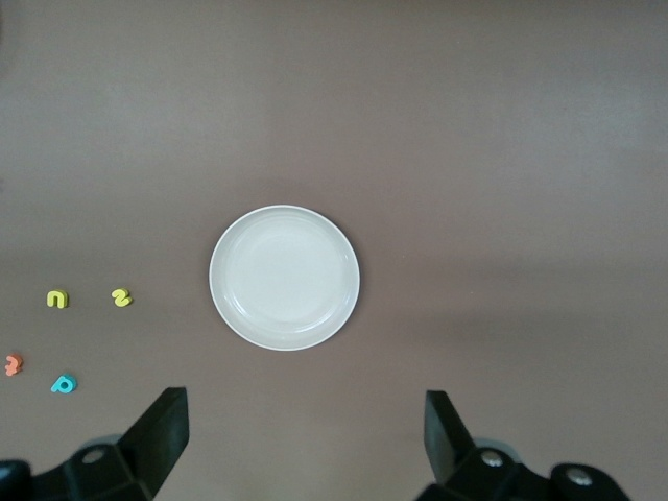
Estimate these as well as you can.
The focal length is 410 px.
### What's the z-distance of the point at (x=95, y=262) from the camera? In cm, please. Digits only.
55.9

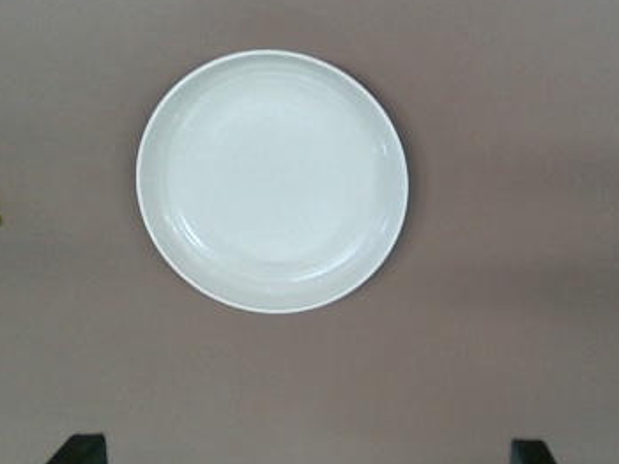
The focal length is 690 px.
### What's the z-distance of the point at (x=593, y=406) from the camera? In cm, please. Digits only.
56.2

